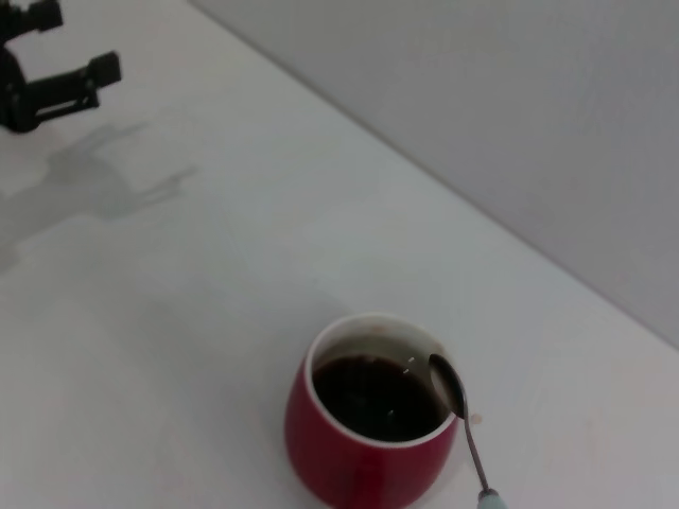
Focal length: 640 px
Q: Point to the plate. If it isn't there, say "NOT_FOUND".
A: NOT_FOUND
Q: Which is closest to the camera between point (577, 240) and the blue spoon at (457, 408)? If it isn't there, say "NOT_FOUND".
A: The blue spoon at (457, 408)
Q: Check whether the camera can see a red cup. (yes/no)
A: Yes
